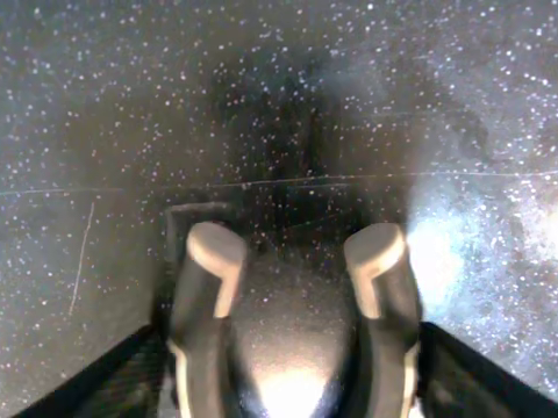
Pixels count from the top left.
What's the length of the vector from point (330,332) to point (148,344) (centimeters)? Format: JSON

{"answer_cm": 4.5}

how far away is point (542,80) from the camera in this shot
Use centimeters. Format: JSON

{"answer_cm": 8.1}

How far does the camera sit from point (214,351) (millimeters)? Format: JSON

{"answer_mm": 83}

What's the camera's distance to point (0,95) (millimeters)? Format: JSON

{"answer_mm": 80}

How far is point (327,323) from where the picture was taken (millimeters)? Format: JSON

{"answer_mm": 96}

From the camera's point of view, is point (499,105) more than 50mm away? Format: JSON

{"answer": true}

